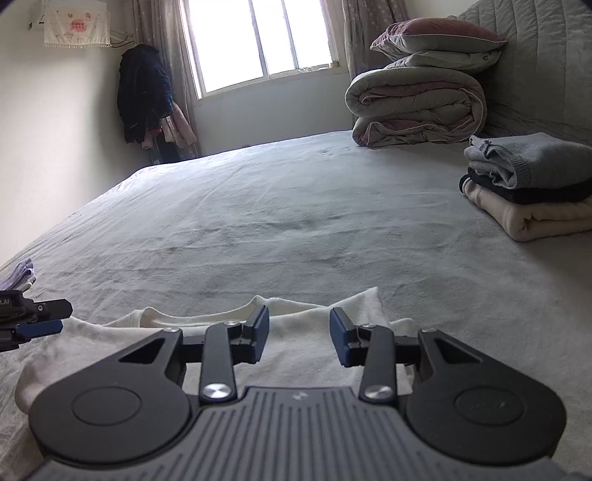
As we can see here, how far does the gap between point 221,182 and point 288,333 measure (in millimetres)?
704

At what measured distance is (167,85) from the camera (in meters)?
1.983

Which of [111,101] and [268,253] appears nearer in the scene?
[268,253]

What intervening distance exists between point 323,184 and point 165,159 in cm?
243.8

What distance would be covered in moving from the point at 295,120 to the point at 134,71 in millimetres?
1629

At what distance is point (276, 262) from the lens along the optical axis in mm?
346

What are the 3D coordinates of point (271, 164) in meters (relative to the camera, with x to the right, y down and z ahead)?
(-0.089, -0.271, 0.895)

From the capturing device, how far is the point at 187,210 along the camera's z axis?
63.7cm

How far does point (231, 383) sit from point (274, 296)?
22.6cm

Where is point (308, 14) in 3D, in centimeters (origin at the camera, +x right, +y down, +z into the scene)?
(9.4, -217.1, 191.5)

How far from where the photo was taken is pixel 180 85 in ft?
7.162

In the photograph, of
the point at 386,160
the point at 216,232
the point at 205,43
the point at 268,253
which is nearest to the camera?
the point at 268,253

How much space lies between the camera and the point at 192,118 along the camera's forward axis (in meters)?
2.390

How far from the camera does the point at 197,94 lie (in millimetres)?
2298

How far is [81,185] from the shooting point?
168.6 centimetres

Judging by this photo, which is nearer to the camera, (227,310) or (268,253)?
(227,310)

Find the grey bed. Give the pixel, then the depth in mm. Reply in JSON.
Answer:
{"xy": [296, 207], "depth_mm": 501}

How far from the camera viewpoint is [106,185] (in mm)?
1959
